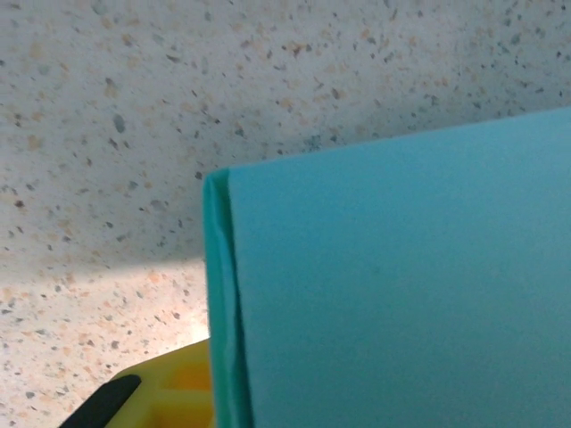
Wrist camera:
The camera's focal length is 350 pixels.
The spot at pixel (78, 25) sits 0.103m from the camera.
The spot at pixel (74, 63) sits 0.105m from the camera.
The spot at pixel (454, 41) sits 0.120m from the camera.
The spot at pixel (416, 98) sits 0.122m from the camera.
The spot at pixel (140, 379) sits 0.062m from the camera.
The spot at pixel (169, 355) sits 0.071m from the camera.
